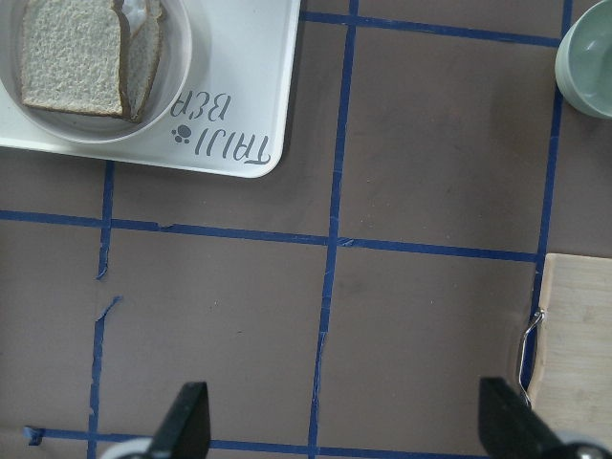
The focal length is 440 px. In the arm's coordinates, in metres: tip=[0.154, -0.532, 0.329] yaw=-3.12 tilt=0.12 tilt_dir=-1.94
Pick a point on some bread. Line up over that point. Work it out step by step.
Bread: at (75, 38)
Spot straight below the gripper: (306, 282)
Gap right in the picture ≈ -0.221 m
Gap up in the picture ≈ 0.248 m
Picture right, in the arm's axes = (cos(yaw), sin(yaw)) = (cos(-3.12), sin(-3.12)) = (-1.000, -0.022)
Picture up, in the arm's axes = (-sin(yaw), cos(yaw)) = (0.022, -1.000)
Move = gap right · picture right + gap up · picture up = -0.221 · (-1.000, -0.022) + 0.248 · (0.022, -1.000) = (0.226, -0.243) m
Goal = tip + move = (0.154, -0.532) + (0.226, -0.243) = (0.380, -0.775) m
Distance to move = √(0.226² + (-0.243)²) = 0.332 m
Lined up before the move (within 0.02 m)? 0.332 ≥ 0.02, so no
